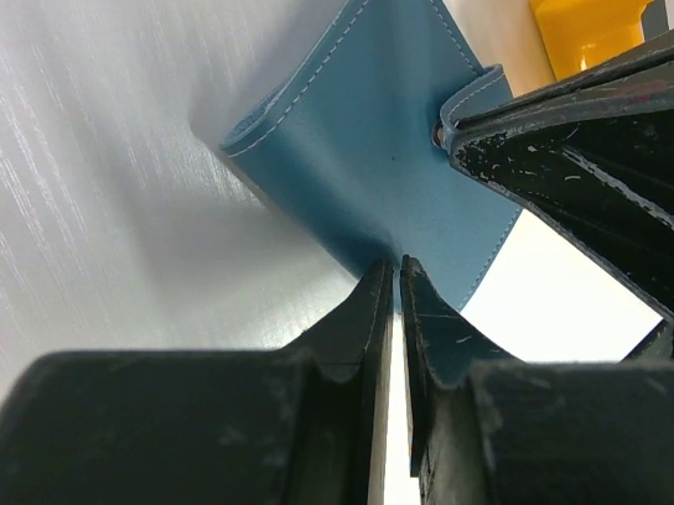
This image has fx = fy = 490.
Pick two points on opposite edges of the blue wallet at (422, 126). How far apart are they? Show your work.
Actual size ≈ 7.6 cm
Edge pixels: (325, 246), (476, 61)
Apparent size = √((476 − 325)² + (246 − 61)²) = 239 px
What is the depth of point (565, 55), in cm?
16.0
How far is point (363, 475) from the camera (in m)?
0.07
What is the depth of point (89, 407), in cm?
3.2
